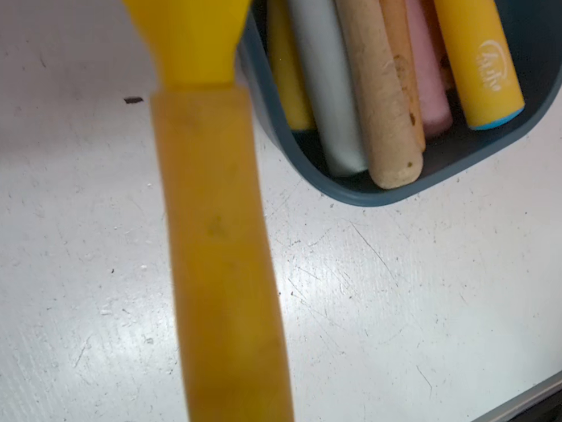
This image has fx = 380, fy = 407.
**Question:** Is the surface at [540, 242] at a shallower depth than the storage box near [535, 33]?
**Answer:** no

